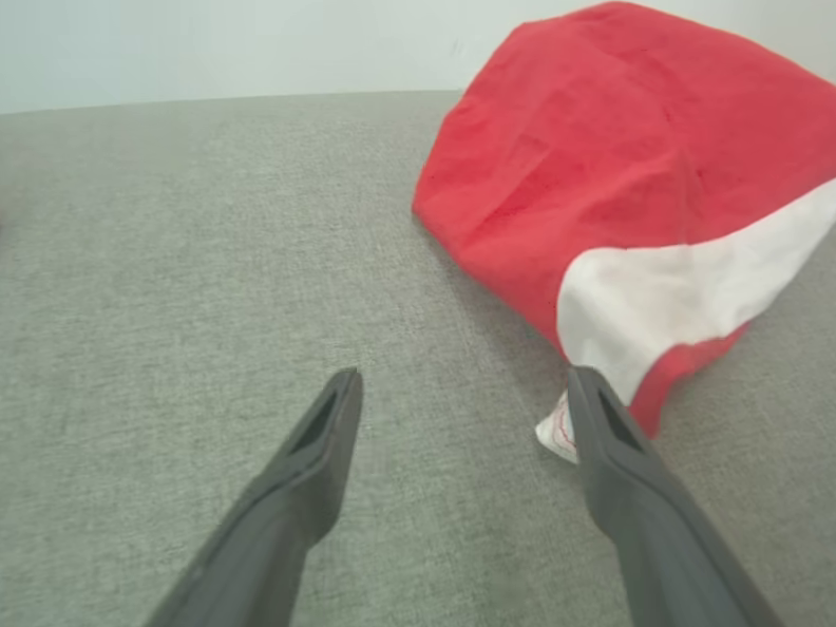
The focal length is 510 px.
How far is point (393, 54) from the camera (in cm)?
56.1
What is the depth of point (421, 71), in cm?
58.1
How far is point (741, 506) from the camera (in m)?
0.158
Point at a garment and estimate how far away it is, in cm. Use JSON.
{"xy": [627, 147], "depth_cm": 19.3}
